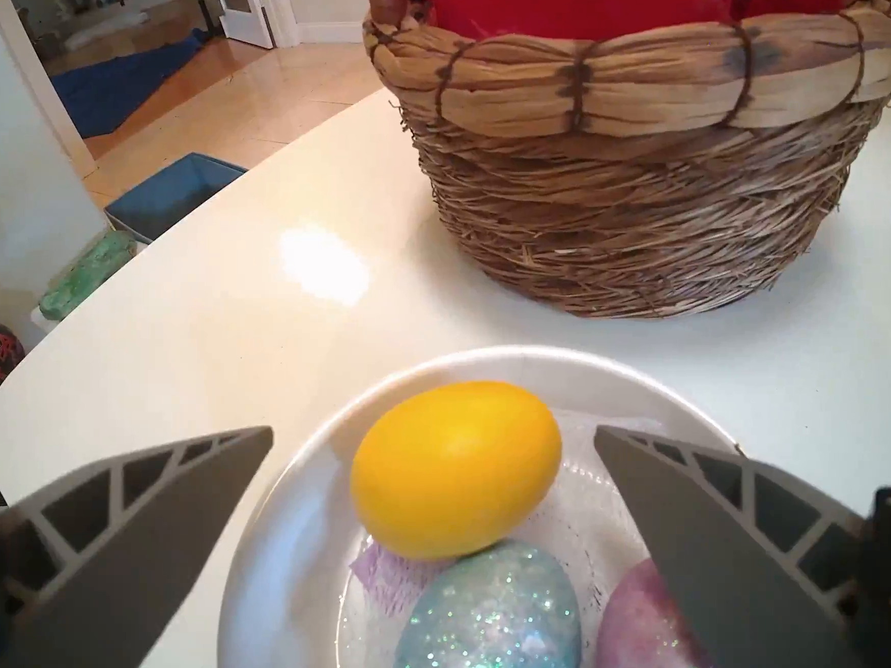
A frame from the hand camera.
how wide would u say the yellow egg at (456, 464) is
A) 5.2 centimeters
B) 3.1 centimeters
Answer: A
What is the distance between the yellow egg at (456, 464) and the blue glitter egg at (488, 654), measured point to point?
A) 8.7 centimeters
B) 5.8 centimeters
C) 3.9 centimeters
Answer: C
